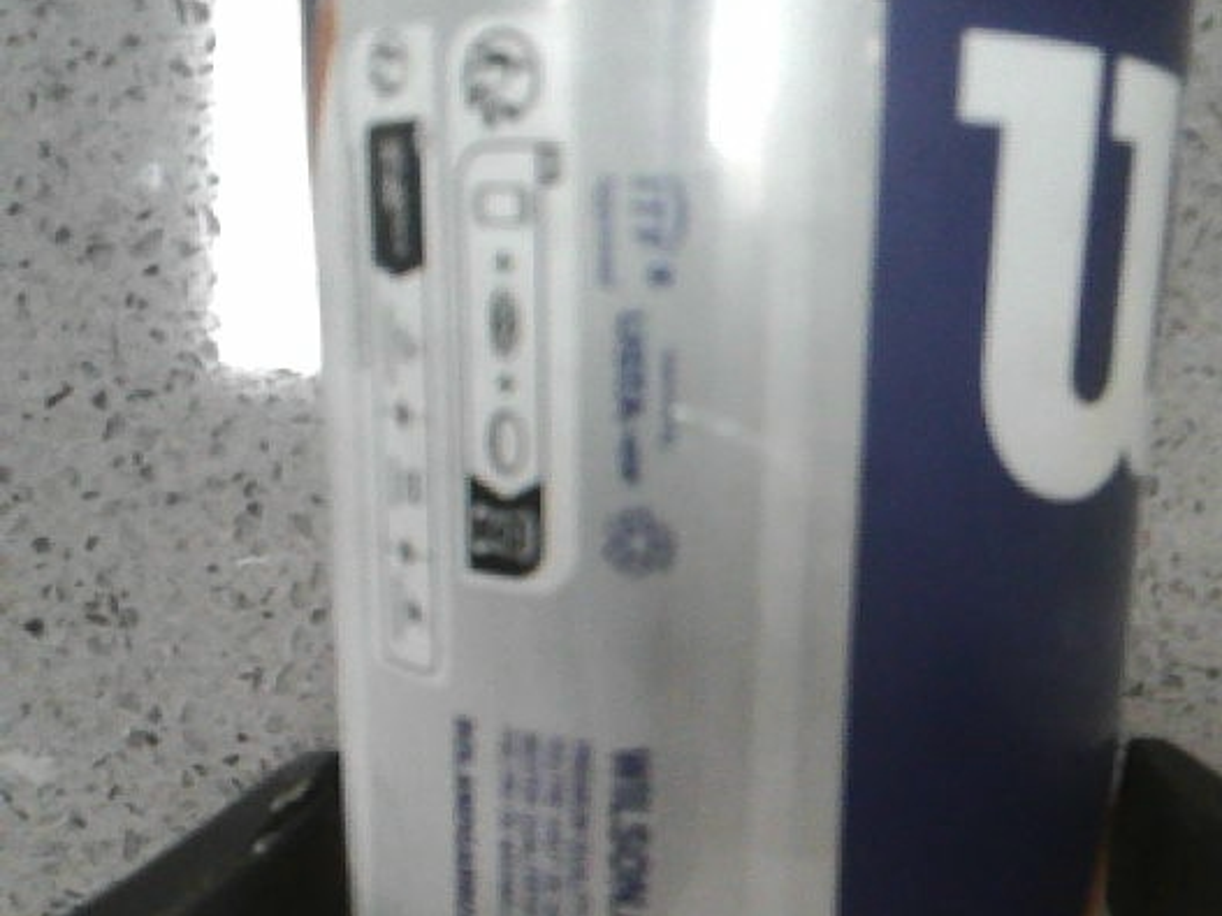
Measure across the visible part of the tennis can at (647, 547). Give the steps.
Real span ≈ 6.0 cm
Endpoints: (335, 547), (1132, 547)
Span in pixels = 1132 - 335 = 797 px
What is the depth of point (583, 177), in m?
0.07
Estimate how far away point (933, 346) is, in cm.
7.1
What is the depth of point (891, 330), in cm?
7.0
